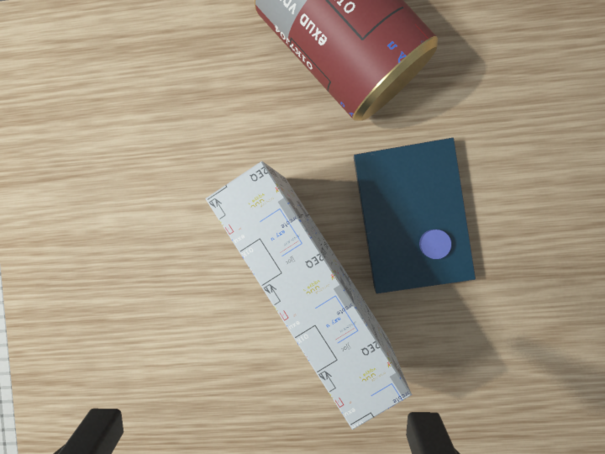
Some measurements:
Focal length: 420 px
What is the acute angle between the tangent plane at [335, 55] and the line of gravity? approx. 49 degrees
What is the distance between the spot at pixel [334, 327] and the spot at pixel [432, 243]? approx. 11.6 cm
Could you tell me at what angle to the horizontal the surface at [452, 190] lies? approx. 0 degrees
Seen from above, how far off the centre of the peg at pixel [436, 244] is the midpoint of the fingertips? approx. 9.7 cm
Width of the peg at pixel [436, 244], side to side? approx. 2.1 cm
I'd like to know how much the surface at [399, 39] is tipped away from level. approx. 11 degrees
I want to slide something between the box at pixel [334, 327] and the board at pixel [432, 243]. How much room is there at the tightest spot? approx. 1.1 cm
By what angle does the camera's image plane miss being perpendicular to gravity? approx. 5 degrees
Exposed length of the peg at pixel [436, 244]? approx. 0.6 cm
